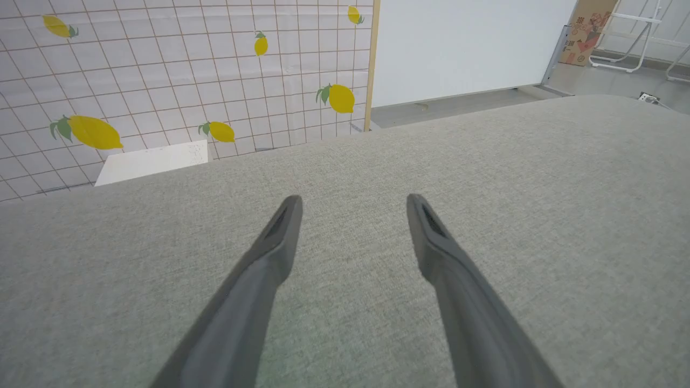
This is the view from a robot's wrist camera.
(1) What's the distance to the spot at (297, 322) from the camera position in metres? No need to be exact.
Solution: 0.11m
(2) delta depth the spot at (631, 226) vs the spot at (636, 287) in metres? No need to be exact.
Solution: 0.04m
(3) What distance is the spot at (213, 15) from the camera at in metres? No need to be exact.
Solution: 0.53m
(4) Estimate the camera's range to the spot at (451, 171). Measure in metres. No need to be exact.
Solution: 0.21m
